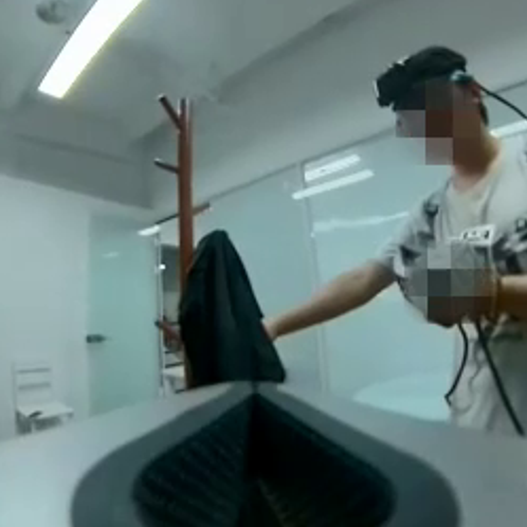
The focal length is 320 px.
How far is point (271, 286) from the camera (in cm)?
277.3
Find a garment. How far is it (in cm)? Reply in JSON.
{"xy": [223, 316], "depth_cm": 57.2}
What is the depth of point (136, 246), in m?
3.638
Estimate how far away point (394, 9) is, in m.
2.243
